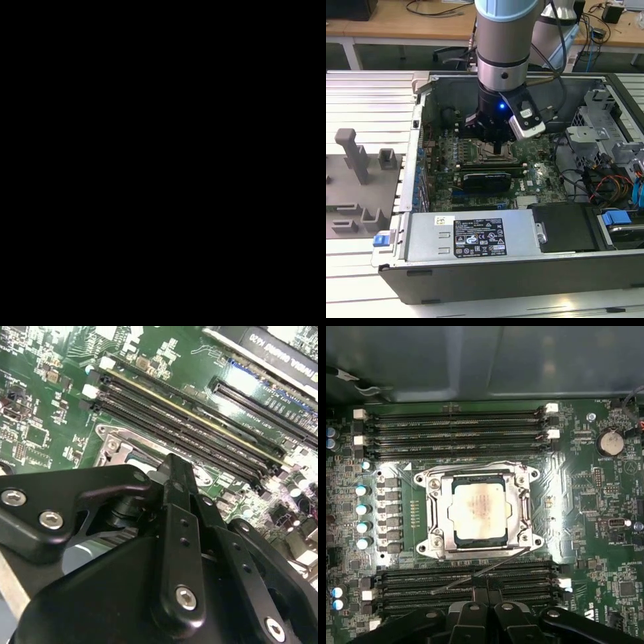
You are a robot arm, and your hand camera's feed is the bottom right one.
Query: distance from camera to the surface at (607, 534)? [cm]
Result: Roughly 22.7 centimetres.
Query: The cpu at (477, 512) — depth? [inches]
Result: Roughly 8.2 inches.
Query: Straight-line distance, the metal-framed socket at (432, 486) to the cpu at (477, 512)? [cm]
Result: The distance is about 4.2 centimetres.
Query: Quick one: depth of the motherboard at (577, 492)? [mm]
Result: Somewhere near 226 millimetres.
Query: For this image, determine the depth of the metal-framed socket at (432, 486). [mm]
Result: Estimated at 208 millimetres.
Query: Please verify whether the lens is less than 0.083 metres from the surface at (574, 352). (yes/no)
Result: No.
